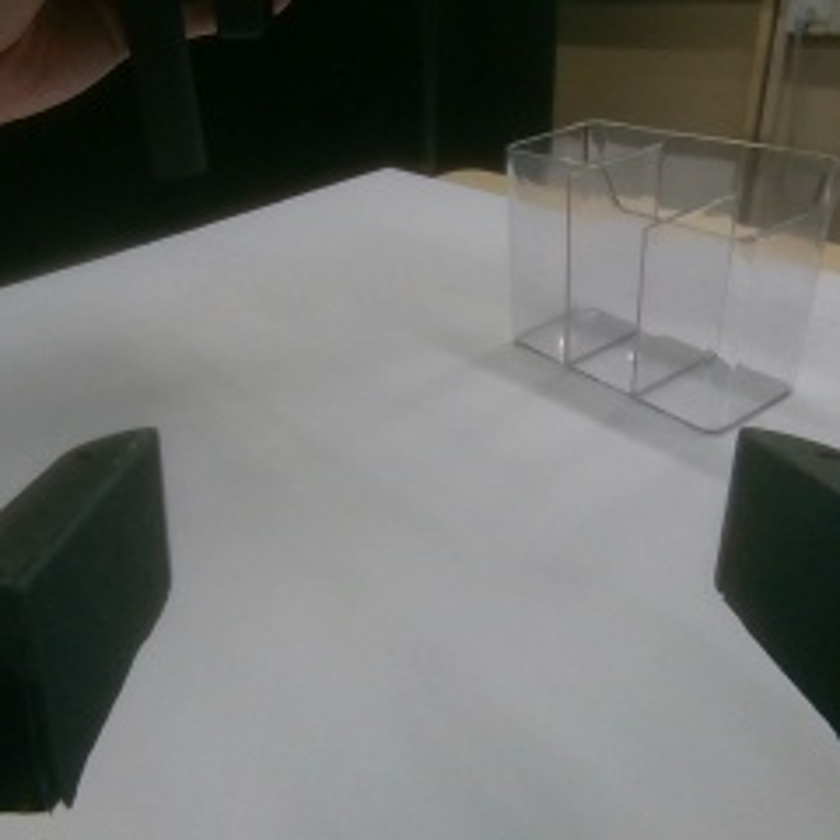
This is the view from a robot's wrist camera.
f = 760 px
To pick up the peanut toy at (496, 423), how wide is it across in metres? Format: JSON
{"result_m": null}

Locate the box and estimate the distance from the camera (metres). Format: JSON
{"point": [670, 264], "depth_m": 0.304}

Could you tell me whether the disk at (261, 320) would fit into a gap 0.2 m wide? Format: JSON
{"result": null}

